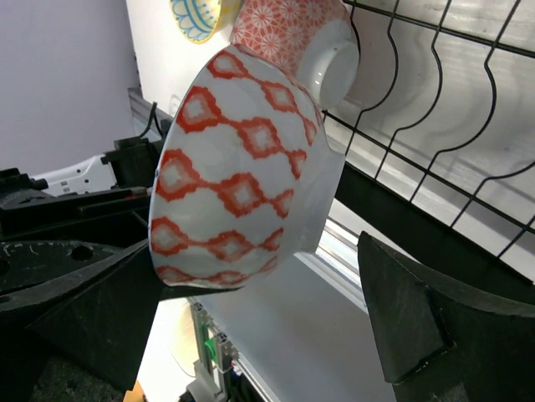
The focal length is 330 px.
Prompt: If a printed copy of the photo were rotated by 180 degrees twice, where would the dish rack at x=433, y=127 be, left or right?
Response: right

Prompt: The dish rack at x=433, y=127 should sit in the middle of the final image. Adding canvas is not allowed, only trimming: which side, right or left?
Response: left

